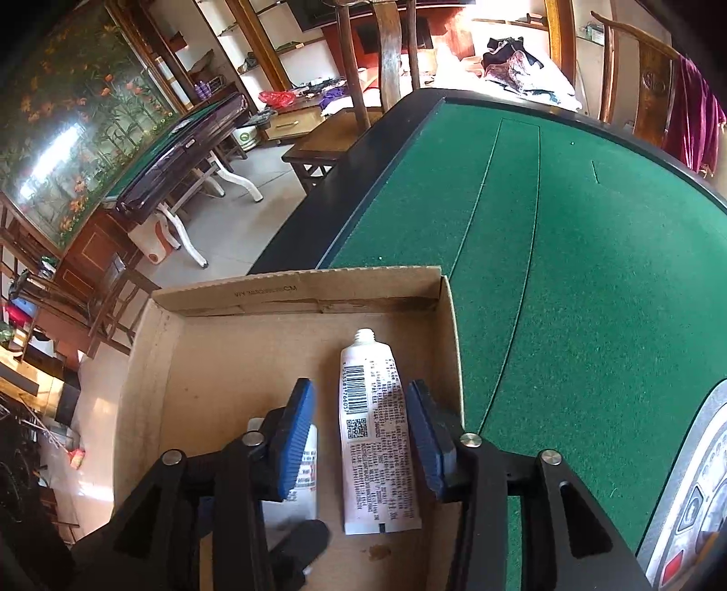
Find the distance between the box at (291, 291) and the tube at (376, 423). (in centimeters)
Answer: Approximately 8 centimeters.
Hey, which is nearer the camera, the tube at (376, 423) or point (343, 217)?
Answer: The tube at (376, 423) is the nearer one.
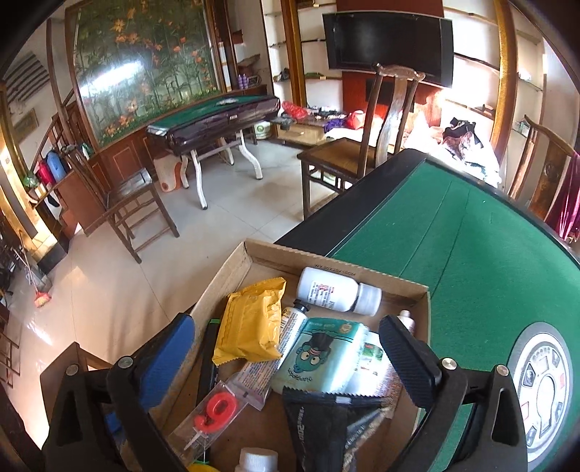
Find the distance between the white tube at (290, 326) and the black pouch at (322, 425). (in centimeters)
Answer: Approximately 9 centimeters.
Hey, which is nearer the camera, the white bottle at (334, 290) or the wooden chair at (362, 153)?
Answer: The white bottle is the nearer one.
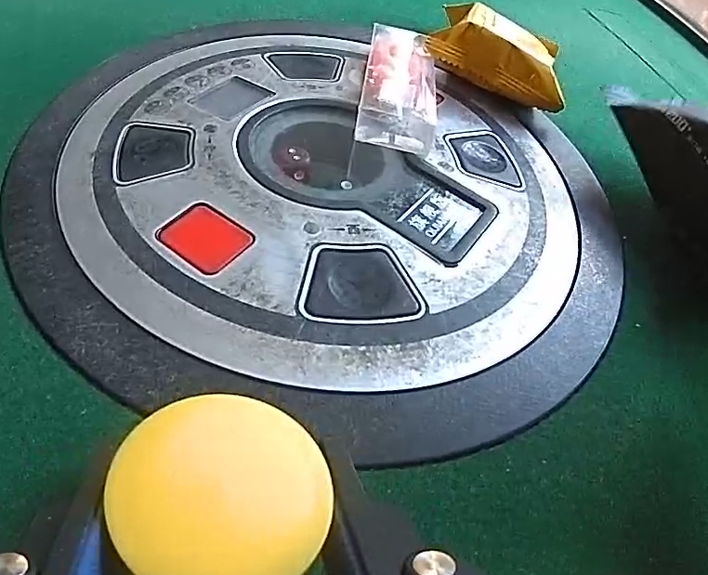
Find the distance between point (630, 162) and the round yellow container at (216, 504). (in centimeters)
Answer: Approximately 24 centimeters.
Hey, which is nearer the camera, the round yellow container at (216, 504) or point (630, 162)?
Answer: The round yellow container at (216, 504) is the nearer one.
